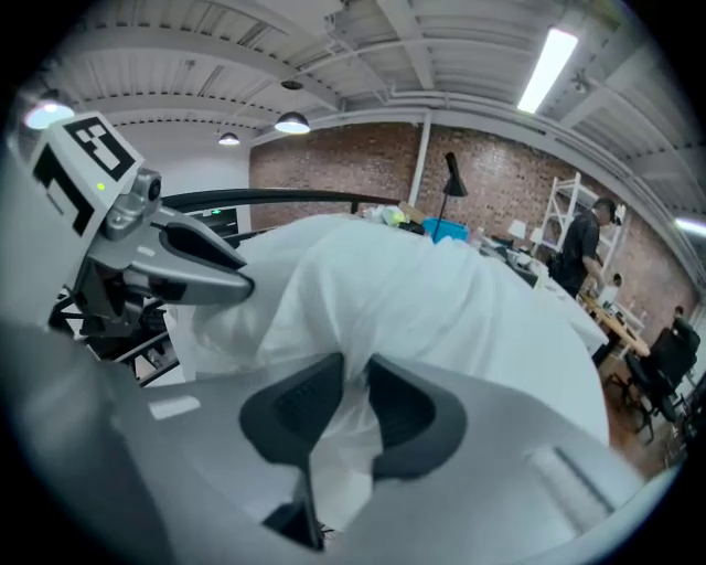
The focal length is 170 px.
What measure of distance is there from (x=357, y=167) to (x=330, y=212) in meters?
1.15

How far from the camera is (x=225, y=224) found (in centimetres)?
481.1

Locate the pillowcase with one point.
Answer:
[441, 309]

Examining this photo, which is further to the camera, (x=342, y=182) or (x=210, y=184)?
(x=210, y=184)

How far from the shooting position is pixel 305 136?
327.7cm

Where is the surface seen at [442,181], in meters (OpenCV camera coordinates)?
(1.414, -1.498, 2.286)

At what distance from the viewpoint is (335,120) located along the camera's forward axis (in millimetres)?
2740

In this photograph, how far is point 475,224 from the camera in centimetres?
223.0

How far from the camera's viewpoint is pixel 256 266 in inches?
5.69

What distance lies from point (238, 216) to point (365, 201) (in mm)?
5689

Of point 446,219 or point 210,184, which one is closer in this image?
point 446,219

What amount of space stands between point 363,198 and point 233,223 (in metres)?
5.75

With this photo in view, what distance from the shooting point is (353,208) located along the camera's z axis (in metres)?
1.54

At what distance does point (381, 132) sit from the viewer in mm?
2478

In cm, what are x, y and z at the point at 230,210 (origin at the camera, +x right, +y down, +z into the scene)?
(-429.8, -222.4, 472.9)

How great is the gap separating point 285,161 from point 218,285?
518.7 cm

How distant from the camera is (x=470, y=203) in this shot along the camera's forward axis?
2.18m

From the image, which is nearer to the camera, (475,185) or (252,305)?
(252,305)
